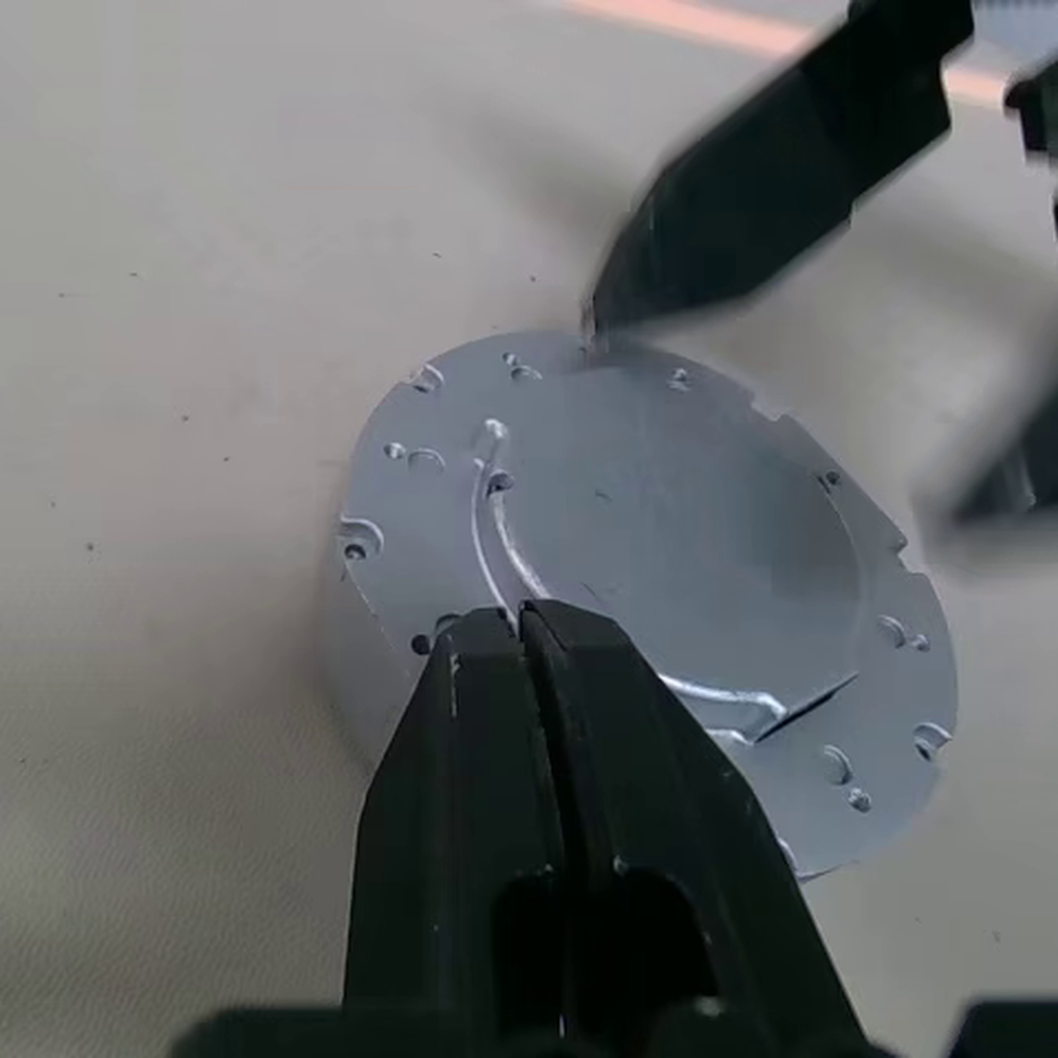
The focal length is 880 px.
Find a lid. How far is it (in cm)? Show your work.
Location: (649, 574)
Endpoints: (339, 505), (955, 678)
Size in the image = √((955 - 339)² + (678 - 505)²) = 640 px
Actual size ≈ 10.0 cm
Distance from the camera = focal length · actual size / size in the image = 880 · 10.0 / 640 = 13.8 cm
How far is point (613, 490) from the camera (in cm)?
14.3
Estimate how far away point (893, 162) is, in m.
0.140
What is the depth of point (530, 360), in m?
0.151
